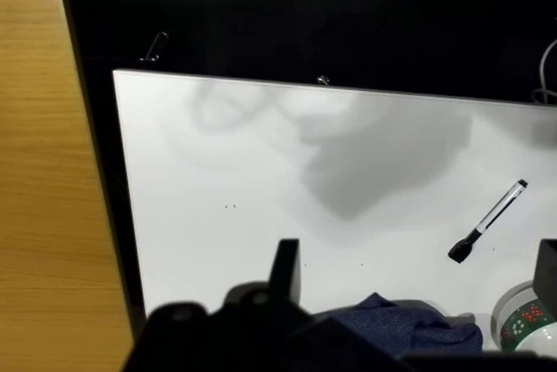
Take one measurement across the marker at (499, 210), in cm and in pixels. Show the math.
Actual span ≈ 12.1 cm
Endpoints: (452, 259), (526, 183)
Apparent span = √((526 − 452)² + (259 − 183)²) = 106 px
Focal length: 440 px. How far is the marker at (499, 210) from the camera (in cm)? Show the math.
Distance from the camera = focal length × actual span / apparent span = 440 × 12.1 / 106 = 50.2 cm
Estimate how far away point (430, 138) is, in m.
0.47
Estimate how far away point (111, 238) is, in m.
0.55
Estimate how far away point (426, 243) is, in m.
0.53
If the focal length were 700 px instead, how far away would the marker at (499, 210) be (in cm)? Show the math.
Distance from the camera = focal length × actual span / apparent span = 700 × 12.1 / 106 = 79.9 cm
